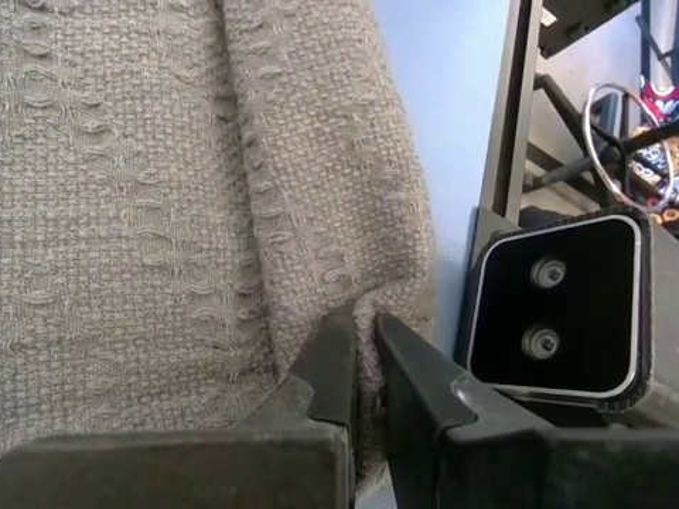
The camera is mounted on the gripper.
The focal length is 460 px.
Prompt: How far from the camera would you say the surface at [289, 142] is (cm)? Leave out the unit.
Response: 11.1

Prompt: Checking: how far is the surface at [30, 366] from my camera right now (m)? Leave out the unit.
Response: 0.087

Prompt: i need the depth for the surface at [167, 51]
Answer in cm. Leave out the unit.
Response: 11.0

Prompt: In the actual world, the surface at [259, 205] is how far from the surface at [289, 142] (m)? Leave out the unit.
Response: 0.017

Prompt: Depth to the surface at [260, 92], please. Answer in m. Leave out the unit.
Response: 0.112

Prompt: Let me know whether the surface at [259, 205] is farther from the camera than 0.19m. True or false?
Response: false

